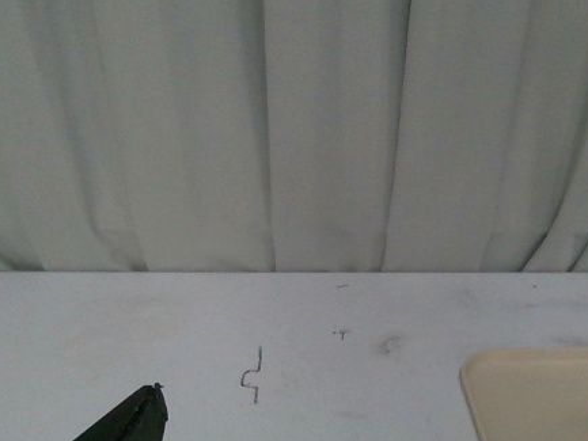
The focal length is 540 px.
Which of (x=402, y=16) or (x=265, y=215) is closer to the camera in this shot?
(x=402, y=16)

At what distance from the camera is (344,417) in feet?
1.37

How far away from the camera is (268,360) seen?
0.48 metres

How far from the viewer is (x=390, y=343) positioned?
494mm

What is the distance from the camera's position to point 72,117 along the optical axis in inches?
20.45

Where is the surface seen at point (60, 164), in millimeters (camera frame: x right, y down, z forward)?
(-223, -52, 536)

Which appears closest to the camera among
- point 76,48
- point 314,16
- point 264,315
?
point 314,16

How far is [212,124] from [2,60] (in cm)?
18.1

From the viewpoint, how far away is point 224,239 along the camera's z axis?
58.4cm

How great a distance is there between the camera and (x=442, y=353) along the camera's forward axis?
48.0cm

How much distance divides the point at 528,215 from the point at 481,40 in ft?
0.63

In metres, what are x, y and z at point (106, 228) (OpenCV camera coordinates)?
(-0.199, 0.010, 0.589)

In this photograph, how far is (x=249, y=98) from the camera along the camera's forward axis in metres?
0.50

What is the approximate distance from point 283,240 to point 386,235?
10.9 centimetres

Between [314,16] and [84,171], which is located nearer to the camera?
[314,16]

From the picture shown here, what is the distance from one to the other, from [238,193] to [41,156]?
188 millimetres

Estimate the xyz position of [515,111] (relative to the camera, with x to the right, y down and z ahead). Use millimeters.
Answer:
(201, -98, 490)

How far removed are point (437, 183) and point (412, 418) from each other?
0.23 meters

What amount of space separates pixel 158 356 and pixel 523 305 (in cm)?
36.7

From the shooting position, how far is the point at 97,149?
21.24 inches

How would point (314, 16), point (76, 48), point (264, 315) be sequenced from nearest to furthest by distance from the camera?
point (314, 16) < point (76, 48) < point (264, 315)

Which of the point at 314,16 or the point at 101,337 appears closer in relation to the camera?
the point at 314,16

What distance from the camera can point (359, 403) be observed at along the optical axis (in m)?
0.43
